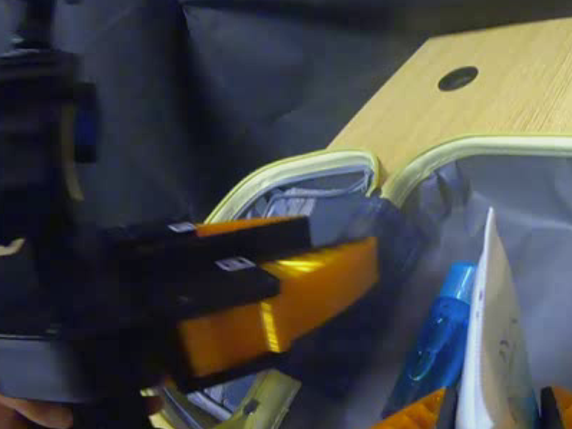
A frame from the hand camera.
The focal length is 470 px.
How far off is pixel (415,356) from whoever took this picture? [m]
About 0.246 m.

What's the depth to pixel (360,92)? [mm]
About 781 mm.

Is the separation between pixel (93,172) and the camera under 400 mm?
No.

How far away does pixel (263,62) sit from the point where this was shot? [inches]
31.5 in from the camera.

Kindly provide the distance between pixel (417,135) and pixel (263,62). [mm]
approx 418 mm

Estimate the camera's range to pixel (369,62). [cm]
The depth is 72.3 cm.

